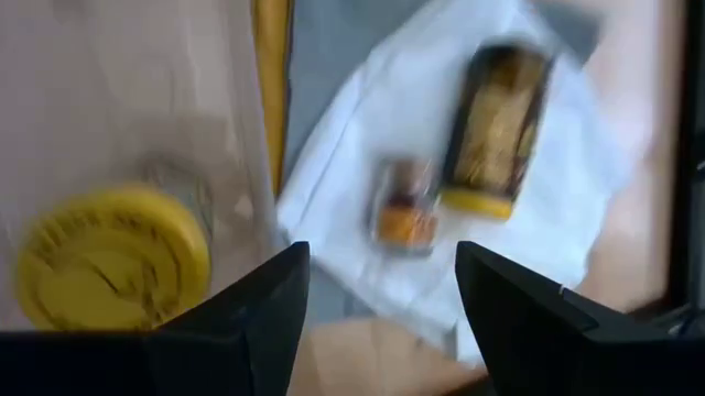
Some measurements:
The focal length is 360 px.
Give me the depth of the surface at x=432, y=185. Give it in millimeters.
215 mm

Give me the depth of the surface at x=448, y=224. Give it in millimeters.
249 mm

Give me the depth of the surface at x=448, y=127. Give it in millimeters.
242 mm

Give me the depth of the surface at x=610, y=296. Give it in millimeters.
346 mm

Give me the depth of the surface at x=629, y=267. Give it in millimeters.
349 mm

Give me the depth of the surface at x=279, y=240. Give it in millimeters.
200 mm

